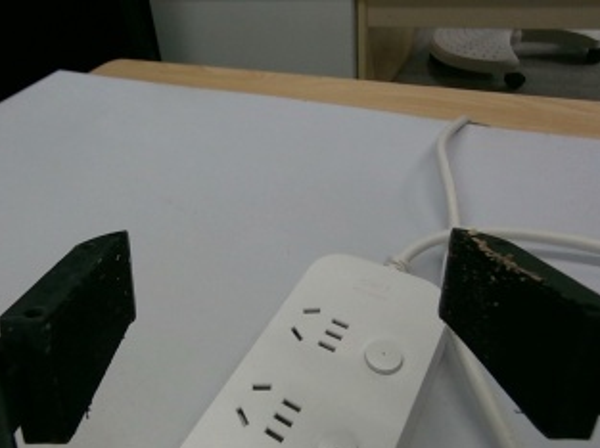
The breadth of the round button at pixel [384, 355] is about 1.4 cm.
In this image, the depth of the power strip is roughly 15.9 cm.
